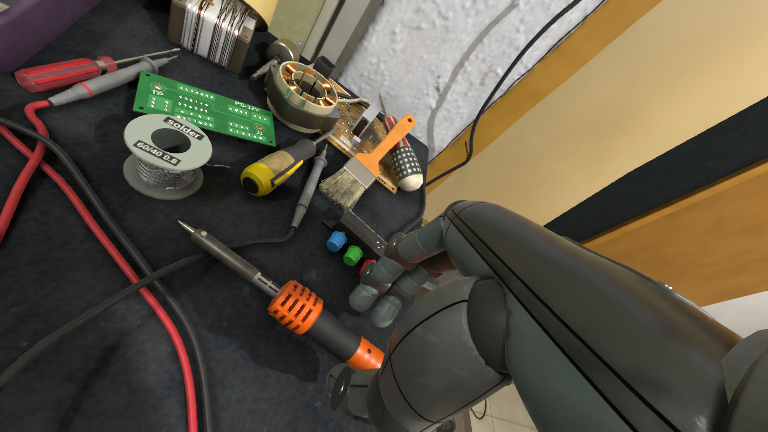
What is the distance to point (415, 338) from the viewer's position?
0.09 metres

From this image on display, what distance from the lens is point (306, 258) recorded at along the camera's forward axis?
22.5cm

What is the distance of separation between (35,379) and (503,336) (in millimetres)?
184

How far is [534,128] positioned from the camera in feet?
1.56

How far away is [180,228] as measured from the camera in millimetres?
183

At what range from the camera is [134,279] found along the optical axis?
0.15m

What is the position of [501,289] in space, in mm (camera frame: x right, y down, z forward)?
(34, 21, 83)

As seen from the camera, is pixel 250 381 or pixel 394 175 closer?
pixel 250 381

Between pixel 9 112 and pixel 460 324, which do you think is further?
pixel 9 112

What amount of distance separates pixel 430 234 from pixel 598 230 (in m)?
0.65

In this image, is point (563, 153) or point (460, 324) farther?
point (563, 153)

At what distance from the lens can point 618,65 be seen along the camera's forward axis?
397 mm

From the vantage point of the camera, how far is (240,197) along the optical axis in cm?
21.9

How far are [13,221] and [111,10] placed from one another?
0.20 metres

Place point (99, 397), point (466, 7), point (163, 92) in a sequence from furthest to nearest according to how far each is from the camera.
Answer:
point (466, 7)
point (163, 92)
point (99, 397)

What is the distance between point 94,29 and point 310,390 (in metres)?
0.31

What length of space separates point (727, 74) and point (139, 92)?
2.195ft

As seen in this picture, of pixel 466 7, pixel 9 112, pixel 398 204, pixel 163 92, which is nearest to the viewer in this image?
pixel 9 112

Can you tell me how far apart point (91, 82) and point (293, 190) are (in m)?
0.14

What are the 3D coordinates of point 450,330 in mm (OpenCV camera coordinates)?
(19, 33, 83)

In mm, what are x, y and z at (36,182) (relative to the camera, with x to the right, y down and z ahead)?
(-183, -18, 153)

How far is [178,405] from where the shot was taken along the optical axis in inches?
5.54

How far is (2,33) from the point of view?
0.16 metres
